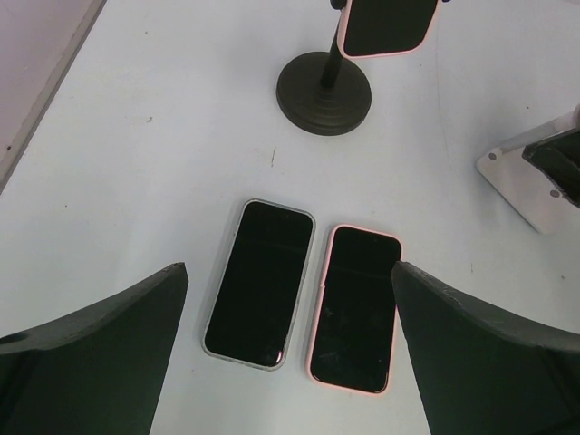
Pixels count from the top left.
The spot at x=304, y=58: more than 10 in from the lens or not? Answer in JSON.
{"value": true}
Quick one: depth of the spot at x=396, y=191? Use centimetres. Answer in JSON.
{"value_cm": 39.2}
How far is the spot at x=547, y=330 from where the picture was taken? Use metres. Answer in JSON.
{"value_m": 0.074}
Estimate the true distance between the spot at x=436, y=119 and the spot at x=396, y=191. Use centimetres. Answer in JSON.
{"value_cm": 12.0}
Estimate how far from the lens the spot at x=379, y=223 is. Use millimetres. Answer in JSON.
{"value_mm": 376}
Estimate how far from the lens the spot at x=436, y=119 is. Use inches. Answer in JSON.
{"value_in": 17.1}
